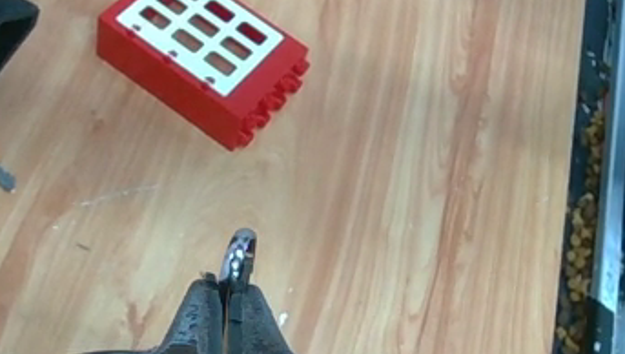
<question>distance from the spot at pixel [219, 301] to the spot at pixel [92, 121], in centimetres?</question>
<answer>approx 29.9 centimetres</answer>
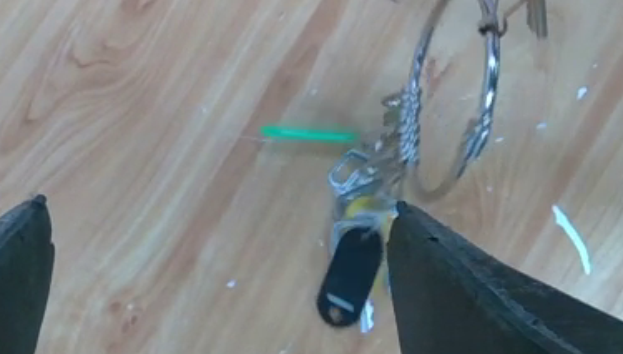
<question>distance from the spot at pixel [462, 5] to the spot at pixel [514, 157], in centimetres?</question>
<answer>approx 8.2 centimetres</answer>
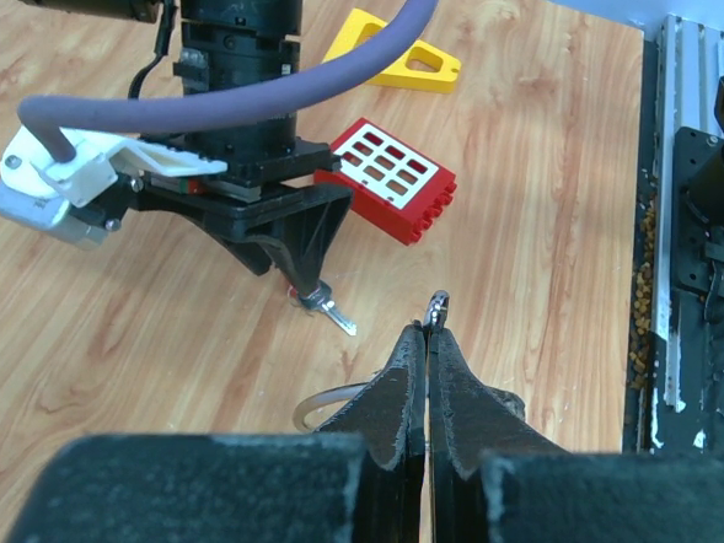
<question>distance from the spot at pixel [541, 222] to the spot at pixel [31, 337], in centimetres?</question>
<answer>approx 38.7 centimetres</answer>
